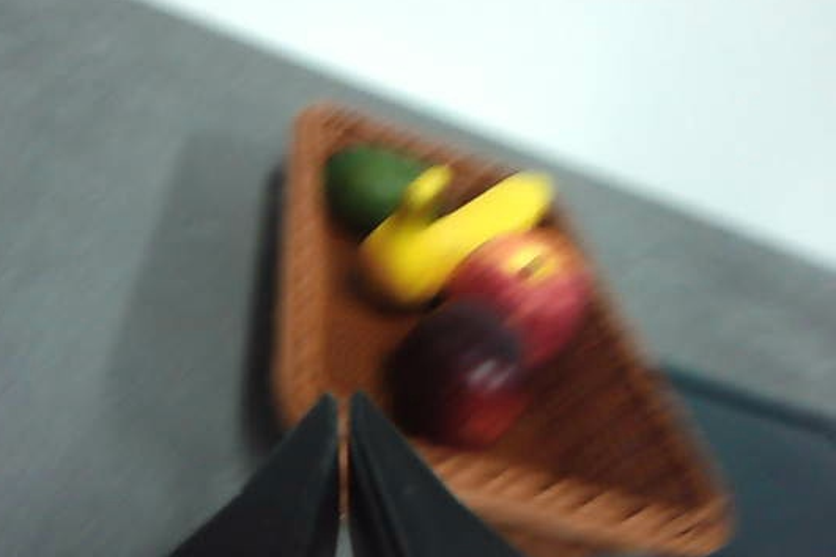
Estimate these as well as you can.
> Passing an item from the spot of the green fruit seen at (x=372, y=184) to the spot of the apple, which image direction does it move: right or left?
right
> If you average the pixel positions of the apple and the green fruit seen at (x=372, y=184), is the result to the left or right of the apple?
left
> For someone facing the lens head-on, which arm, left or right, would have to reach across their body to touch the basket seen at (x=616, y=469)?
right
